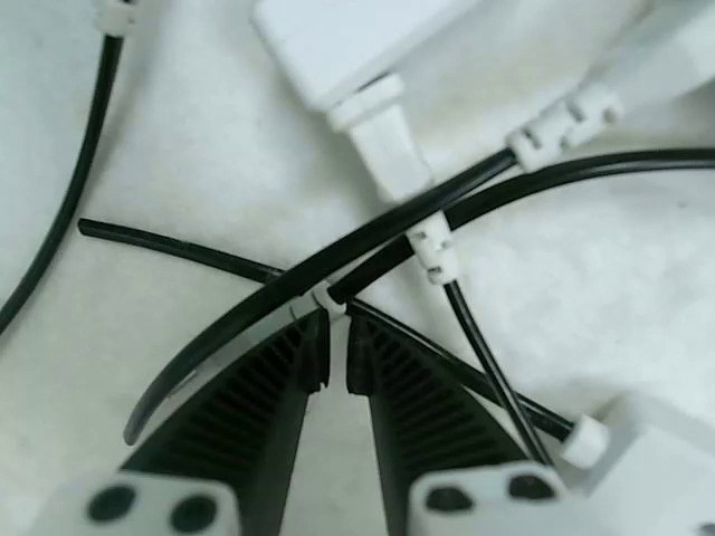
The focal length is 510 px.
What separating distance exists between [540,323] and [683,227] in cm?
3.5

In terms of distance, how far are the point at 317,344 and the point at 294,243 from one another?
2.5cm

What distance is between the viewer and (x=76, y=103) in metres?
0.121

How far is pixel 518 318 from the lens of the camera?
0.388 ft

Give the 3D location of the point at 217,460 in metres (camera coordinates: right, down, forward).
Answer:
(-0.022, 0.034, 0.086)

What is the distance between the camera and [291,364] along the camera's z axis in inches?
4.33

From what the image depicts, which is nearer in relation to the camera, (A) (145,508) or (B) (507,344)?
(A) (145,508)

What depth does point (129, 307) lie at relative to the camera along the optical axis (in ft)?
0.459

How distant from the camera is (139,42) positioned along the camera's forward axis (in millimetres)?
113

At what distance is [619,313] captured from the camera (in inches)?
4.43

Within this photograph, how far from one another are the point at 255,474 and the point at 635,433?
89mm

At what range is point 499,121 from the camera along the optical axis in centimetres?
10.5

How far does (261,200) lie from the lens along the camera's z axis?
12.0 cm

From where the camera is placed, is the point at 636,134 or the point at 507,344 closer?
the point at 636,134

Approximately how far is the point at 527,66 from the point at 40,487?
19.9cm

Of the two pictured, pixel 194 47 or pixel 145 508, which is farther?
pixel 194 47

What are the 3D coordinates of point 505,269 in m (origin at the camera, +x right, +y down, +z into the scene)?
(0.035, 0.002, 0.115)

